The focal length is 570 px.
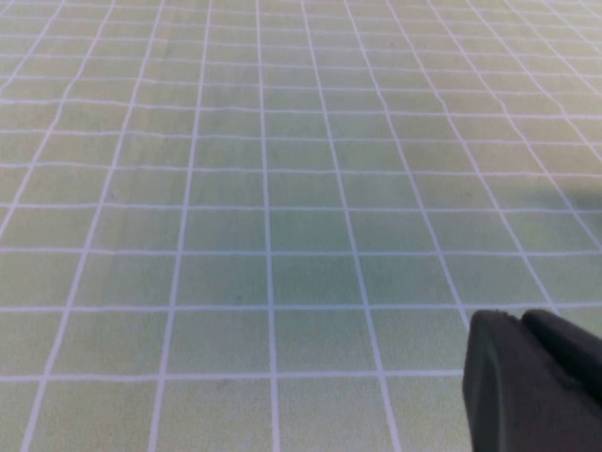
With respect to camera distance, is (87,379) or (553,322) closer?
(553,322)

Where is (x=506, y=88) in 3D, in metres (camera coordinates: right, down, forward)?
(0.181, -0.125, 0.495)

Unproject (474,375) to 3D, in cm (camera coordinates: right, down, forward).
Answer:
(3.3, 2.6, 10.7)

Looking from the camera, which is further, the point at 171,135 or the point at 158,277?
the point at 171,135

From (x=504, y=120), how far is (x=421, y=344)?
250 millimetres

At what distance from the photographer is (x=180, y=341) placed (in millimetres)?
268

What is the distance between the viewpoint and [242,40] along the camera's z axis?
0.52 metres

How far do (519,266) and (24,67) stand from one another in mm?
391

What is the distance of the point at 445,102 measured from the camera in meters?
0.47

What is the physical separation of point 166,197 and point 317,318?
0.13 metres

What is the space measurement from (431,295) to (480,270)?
0.04 meters

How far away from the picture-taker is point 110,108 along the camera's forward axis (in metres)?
0.41

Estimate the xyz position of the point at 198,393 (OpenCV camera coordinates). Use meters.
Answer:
(-0.043, 0.069, 0.248)

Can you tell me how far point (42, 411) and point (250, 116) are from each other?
258 millimetres

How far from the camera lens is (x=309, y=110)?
0.44 meters

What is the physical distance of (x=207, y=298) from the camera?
290 millimetres

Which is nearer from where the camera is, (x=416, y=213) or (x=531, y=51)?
(x=416, y=213)

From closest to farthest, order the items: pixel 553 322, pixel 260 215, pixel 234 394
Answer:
pixel 553 322, pixel 234 394, pixel 260 215

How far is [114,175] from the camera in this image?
35.8cm

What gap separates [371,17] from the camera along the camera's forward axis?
597 mm

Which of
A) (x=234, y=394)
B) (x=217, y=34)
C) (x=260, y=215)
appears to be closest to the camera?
(x=234, y=394)

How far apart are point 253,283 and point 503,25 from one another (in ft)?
1.54

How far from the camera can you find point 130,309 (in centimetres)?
28.1
